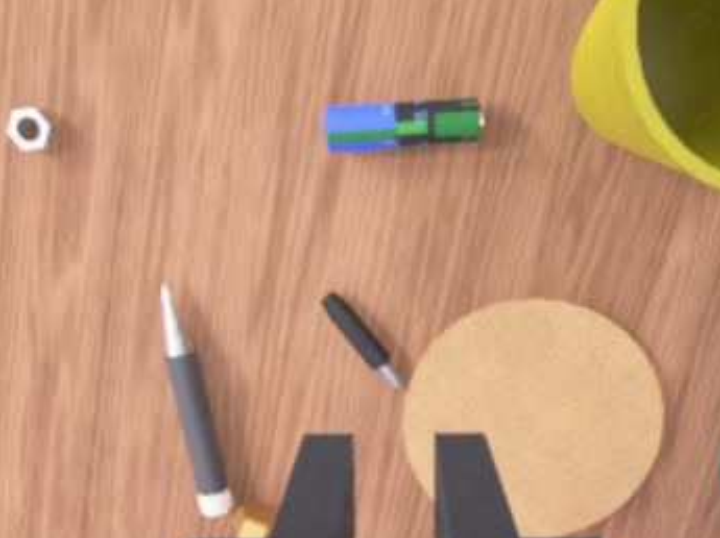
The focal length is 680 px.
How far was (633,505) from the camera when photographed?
25.1 cm

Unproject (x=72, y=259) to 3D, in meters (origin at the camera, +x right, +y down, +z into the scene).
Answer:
(-0.105, -0.003, 0.256)

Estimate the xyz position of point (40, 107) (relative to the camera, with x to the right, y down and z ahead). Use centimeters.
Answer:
(-11.0, -5.5, 24.8)

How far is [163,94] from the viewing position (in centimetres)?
24.3

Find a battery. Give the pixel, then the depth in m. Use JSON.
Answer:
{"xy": [403, 124], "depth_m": 0.222}

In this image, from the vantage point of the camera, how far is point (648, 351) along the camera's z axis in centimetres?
24.0

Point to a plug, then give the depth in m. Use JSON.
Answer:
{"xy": [362, 338], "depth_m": 0.241}

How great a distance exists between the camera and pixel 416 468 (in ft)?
0.828

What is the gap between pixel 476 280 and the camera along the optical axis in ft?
0.795

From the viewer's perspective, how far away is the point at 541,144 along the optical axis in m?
0.233

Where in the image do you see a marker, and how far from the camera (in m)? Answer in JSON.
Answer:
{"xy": [195, 413], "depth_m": 0.249}

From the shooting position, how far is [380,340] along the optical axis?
0.249m

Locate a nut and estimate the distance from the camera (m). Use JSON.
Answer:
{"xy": [21, 128], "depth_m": 0.246}

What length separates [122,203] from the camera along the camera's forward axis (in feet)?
0.822

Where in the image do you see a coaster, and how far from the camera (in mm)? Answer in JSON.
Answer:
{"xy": [541, 409], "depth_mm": 244}
